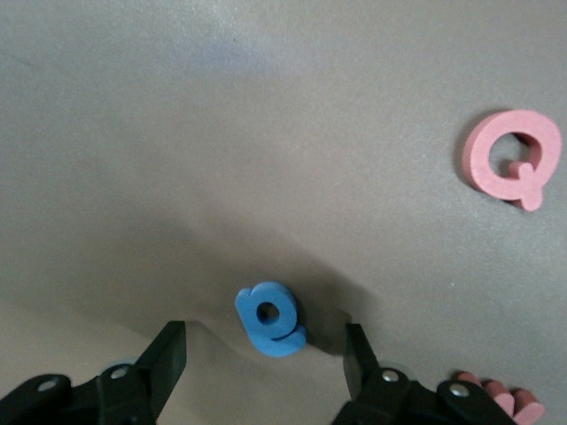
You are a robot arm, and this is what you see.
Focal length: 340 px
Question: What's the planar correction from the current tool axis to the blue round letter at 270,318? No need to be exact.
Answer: Right: 0 centimeters; up: 2 centimeters.

